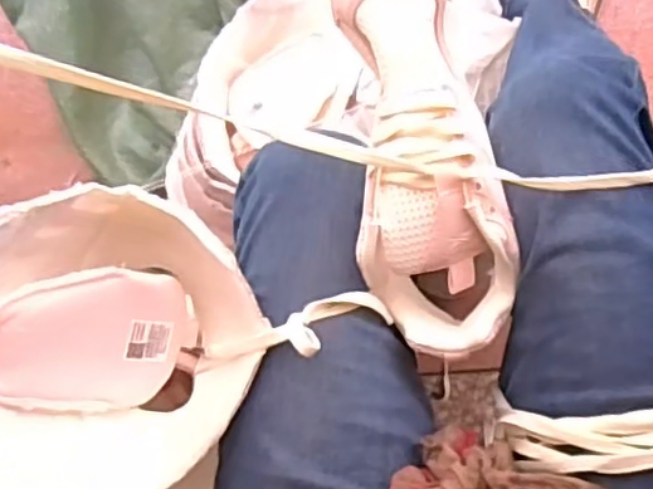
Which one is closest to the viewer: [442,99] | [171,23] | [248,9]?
[442,99]

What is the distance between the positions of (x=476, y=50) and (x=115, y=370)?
330 mm

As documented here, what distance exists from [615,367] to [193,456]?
0.790 feet

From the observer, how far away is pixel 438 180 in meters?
0.413

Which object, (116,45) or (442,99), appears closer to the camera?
(442,99)

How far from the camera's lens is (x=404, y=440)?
0.458 meters

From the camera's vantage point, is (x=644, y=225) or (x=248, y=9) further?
(x=248, y=9)

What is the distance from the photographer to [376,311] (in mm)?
458

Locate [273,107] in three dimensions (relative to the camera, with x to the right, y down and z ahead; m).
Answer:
(-0.045, -0.124, 0.707)

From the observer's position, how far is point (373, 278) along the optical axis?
0.455m

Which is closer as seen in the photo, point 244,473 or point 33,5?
point 244,473

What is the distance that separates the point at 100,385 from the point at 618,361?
0.966ft

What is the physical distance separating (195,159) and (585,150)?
36.9 cm

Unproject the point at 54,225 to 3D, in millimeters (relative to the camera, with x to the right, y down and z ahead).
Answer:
(-136, -9, 413)

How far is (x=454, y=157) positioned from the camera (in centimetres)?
41.3

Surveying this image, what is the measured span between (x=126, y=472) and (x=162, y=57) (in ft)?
2.020

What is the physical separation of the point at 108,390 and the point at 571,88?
12.75 inches

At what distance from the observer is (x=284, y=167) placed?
1.561ft

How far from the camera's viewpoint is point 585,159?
42.7 cm

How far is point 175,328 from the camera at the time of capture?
0.470 metres

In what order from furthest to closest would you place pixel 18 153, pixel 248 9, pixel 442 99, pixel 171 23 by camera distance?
pixel 18 153 > pixel 171 23 > pixel 248 9 > pixel 442 99

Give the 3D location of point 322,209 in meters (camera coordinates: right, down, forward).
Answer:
(-0.001, -0.021, 0.463)

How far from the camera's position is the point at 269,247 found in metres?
0.469
